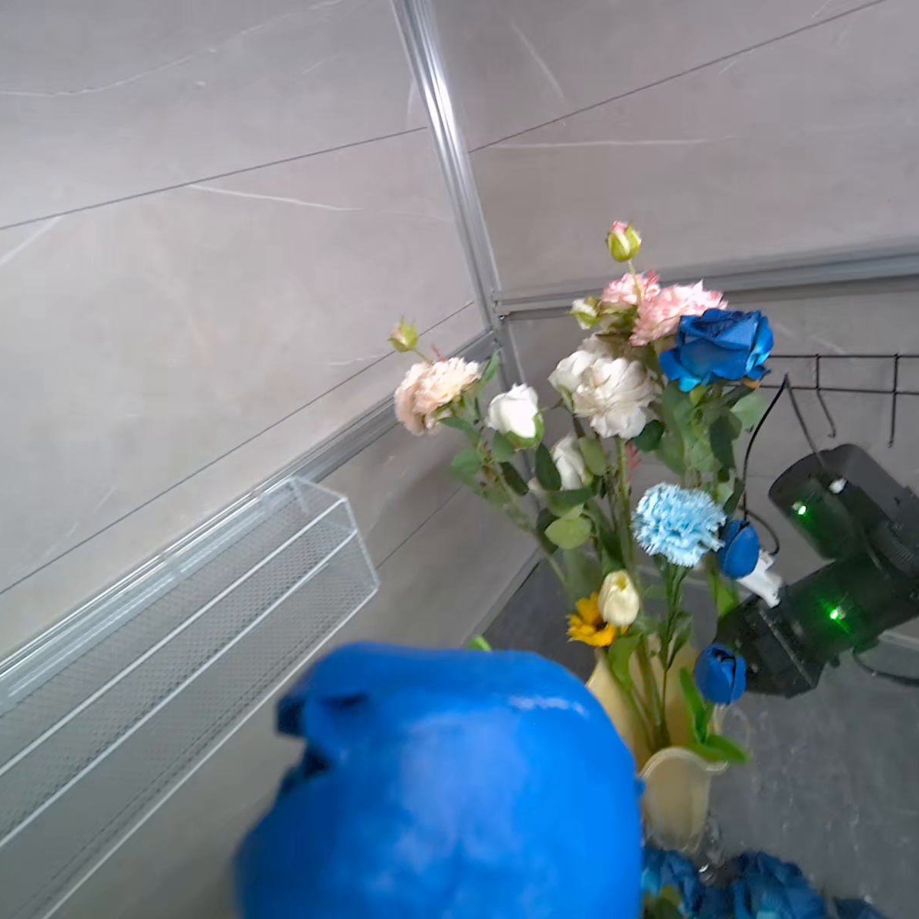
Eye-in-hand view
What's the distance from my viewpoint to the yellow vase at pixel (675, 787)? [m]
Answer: I'd say 0.450 meters.
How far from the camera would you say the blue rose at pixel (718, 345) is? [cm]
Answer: The depth is 36.4 centimeters.
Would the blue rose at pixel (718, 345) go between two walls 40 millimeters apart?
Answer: Nope
